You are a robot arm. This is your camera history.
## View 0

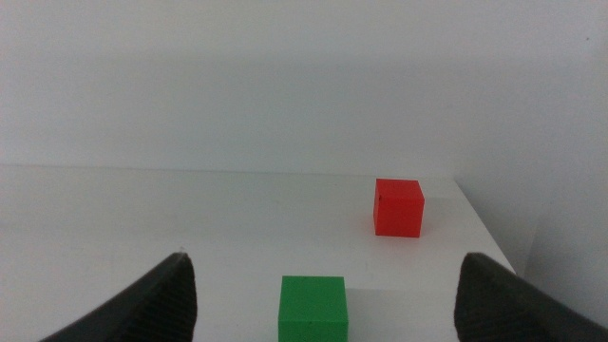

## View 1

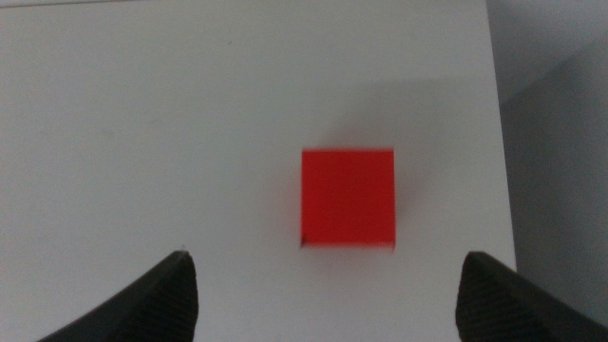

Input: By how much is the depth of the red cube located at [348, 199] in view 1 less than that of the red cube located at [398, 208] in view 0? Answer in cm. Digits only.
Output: 25.5
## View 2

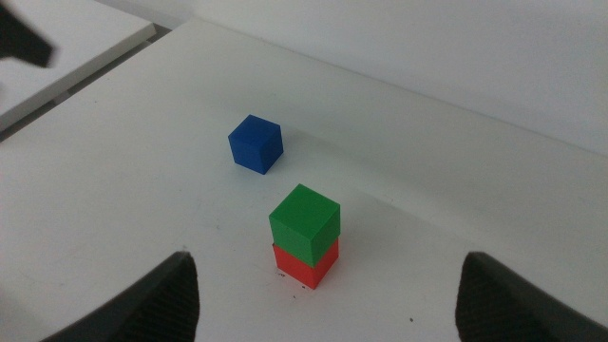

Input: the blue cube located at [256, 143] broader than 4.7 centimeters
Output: Yep.
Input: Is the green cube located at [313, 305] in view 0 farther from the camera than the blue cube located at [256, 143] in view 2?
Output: Nope.
